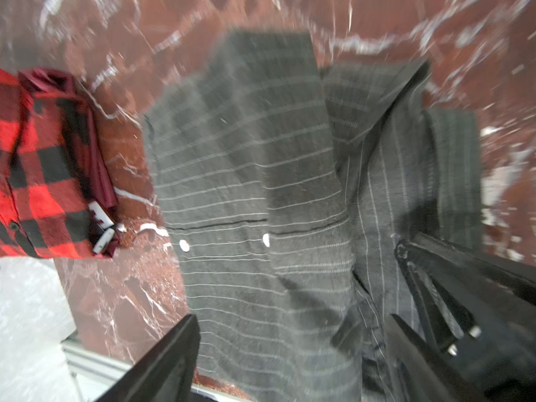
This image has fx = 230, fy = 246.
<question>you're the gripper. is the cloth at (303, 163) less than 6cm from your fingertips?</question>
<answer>no</answer>
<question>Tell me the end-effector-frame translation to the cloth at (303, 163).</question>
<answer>right by 0.8cm, up by 5.0cm and forward by 5.5cm</answer>
